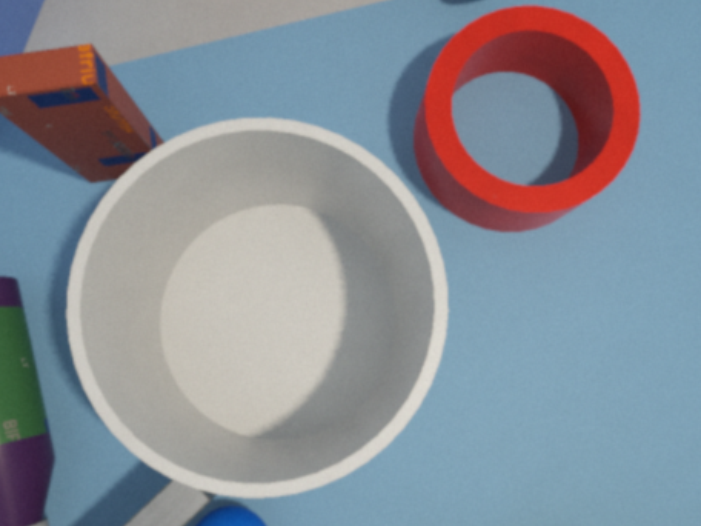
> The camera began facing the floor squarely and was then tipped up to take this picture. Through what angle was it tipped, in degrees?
9 degrees.
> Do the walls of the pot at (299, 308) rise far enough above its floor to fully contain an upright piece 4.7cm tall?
Yes.
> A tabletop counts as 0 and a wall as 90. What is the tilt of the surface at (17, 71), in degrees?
0 degrees.
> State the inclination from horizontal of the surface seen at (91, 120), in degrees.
90 degrees.
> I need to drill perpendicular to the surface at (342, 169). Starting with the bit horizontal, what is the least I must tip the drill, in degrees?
2 degrees.
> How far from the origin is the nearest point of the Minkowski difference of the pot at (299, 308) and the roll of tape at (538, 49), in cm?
3.8cm.
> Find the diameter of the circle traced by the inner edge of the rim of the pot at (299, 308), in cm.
13.0cm.
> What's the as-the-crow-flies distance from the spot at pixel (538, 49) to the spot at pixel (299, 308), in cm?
17.7cm.
